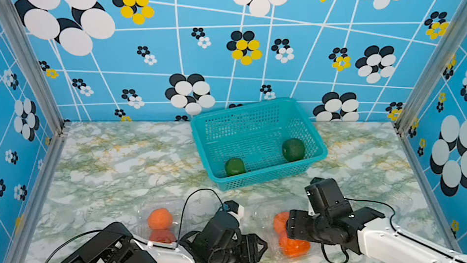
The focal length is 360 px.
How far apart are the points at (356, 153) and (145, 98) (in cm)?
71.0
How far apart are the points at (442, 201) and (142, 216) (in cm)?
88.3
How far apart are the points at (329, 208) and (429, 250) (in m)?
0.201
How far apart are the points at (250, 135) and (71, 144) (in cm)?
58.9
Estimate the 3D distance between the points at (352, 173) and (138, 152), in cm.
66.9
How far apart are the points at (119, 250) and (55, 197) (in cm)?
59.4
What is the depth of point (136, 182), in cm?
108.4
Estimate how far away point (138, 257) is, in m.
0.507
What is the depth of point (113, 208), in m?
1.023
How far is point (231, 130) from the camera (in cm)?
117.0
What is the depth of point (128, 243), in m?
0.549
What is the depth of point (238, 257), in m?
0.821
